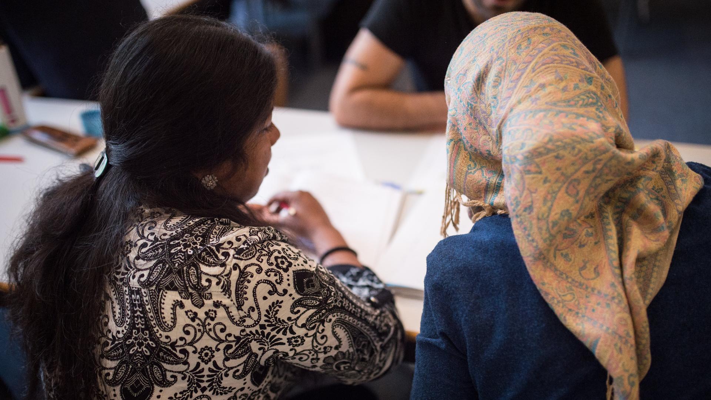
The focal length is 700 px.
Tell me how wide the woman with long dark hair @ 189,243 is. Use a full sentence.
Width-wise, the woman with long dark hair @ 189,243 comes in at 42.2 centimetres.
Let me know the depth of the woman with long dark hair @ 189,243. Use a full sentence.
The woman with long dark hair @ 189,243 is at a depth of 89.9 centimetres.
